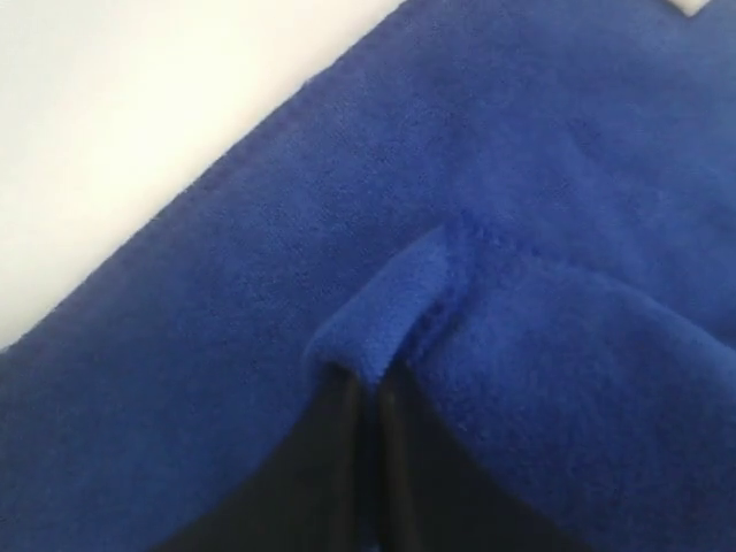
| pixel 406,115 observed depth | 15.5 cm. |
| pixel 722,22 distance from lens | 16.5 cm. |
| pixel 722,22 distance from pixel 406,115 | 9.7 cm. |
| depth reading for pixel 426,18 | 16.0 cm. |
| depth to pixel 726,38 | 16.4 cm. |
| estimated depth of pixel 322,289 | 14.3 cm. |
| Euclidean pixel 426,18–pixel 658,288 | 9.5 cm. |
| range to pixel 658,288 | 14.5 cm. |
